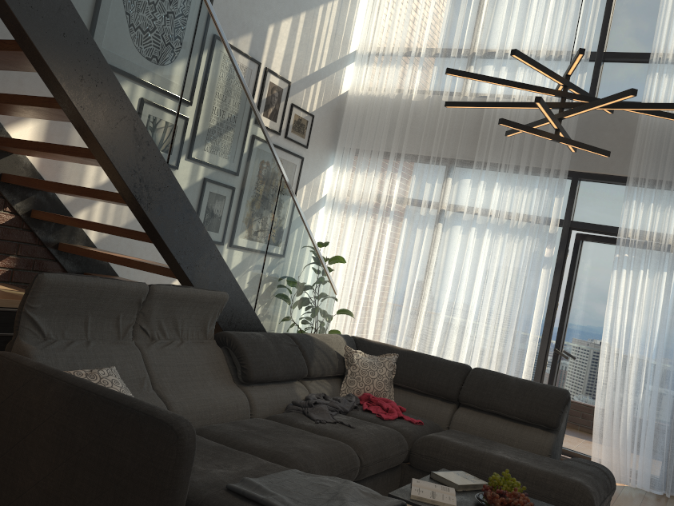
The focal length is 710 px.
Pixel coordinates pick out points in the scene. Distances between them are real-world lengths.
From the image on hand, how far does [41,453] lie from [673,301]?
4948mm

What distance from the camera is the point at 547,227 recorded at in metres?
6.27

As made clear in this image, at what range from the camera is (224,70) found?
3867 mm

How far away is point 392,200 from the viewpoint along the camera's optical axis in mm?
6862

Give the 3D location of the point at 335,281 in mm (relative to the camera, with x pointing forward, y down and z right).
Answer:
(7056, 285, -17)

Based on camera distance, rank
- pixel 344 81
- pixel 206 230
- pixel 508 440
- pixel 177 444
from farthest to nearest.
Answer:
1. pixel 344 81
2. pixel 508 440
3. pixel 206 230
4. pixel 177 444

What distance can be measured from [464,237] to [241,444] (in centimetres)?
389

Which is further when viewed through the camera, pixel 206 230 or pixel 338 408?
pixel 338 408

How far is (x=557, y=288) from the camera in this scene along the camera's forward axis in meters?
6.31

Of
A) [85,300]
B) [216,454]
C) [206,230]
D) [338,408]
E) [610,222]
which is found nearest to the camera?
[216,454]

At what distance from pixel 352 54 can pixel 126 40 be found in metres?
4.40

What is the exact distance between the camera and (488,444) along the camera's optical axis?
413cm

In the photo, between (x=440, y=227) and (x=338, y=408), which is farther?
(x=440, y=227)

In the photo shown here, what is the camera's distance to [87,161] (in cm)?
355

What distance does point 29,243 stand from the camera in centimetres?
433

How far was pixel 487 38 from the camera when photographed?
6728mm

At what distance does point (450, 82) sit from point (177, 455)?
5251 mm

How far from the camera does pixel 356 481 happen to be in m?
3.56

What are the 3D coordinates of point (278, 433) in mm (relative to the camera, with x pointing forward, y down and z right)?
(3380, 857, -278)

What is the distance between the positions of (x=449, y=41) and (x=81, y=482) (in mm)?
5655

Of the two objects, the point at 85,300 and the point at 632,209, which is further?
the point at 632,209

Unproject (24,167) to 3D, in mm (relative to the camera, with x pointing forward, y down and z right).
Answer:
(4182, -511, -1868)

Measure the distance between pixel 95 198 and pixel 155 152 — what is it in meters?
0.50
